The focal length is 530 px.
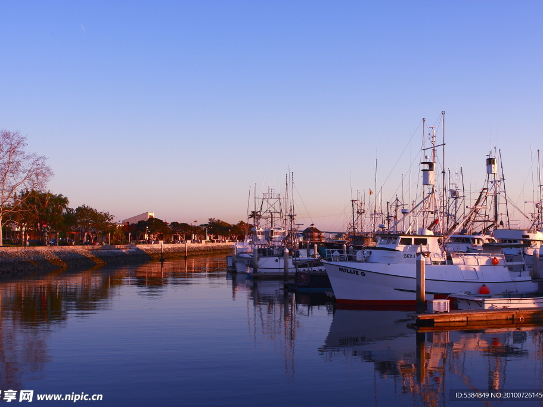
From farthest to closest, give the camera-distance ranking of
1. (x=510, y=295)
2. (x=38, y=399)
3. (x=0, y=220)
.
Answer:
(x=0, y=220) → (x=510, y=295) → (x=38, y=399)

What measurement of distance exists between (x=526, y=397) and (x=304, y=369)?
726cm

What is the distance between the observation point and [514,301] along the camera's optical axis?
28.9m

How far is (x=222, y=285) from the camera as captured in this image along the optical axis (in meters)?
50.4

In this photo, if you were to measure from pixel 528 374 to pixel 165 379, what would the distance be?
40.7 ft

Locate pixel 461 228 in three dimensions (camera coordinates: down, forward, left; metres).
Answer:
(2.62, 54.93, -19.86)

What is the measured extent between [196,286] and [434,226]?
22178 millimetres

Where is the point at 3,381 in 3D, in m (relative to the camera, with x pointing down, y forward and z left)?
(5.60, 16.81, 8.42)

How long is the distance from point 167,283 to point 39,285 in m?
11.4

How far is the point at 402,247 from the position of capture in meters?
34.2

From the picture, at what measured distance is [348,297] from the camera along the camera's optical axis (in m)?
34.5

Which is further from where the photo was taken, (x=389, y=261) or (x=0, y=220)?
(x=0, y=220)

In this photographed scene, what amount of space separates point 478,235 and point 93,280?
37.6 m

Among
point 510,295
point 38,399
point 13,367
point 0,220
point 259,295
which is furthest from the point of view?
point 0,220

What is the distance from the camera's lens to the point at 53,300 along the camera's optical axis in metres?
37.4

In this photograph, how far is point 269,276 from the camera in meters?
56.2

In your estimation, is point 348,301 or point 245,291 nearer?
point 348,301

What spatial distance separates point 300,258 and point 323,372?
40.2 metres

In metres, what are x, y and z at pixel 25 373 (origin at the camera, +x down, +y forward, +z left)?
(5.68, 17.82, 8.20)

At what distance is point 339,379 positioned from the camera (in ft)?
58.1

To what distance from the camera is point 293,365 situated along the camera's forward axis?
771 inches

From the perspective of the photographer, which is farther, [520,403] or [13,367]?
[13,367]

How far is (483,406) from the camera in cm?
1523
